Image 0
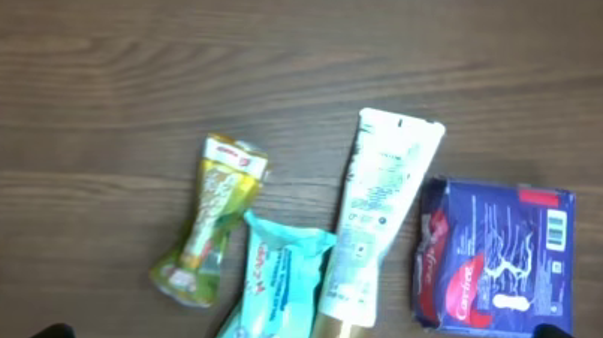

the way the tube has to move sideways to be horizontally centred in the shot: left.
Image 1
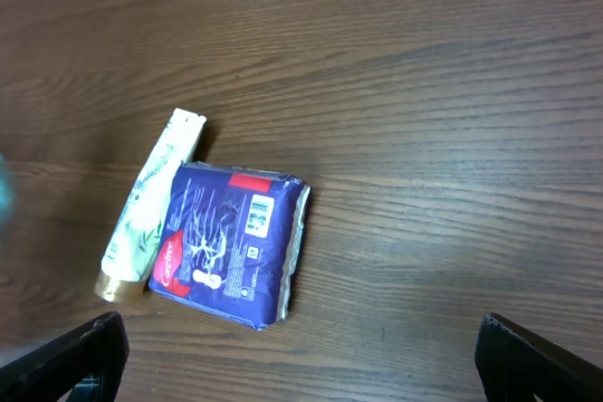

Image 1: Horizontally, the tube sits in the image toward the left.
